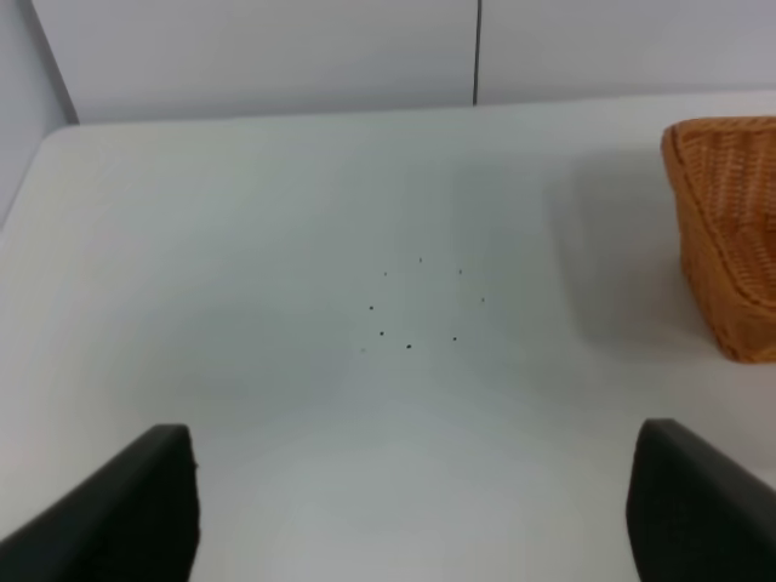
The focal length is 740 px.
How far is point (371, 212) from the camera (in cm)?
63.2
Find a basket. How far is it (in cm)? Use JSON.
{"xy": [728, 206], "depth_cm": 56.9}
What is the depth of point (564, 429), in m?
0.472
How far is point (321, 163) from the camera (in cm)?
68.7
